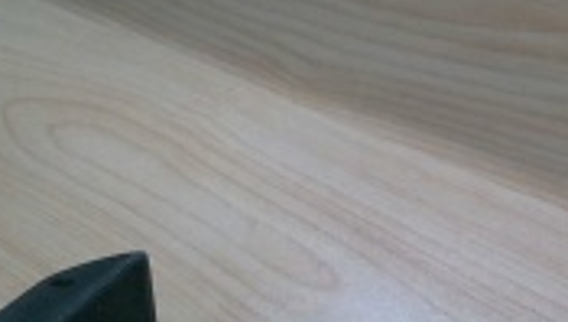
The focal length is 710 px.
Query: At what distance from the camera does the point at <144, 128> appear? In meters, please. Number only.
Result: 0.300
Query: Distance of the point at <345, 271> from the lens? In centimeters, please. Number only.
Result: 22.7
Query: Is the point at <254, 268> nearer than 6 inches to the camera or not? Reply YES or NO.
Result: NO
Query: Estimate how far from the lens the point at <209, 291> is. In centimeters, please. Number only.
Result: 23.0
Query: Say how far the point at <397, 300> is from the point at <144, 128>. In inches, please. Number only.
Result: 5.3
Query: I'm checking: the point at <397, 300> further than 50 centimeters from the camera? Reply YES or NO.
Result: NO
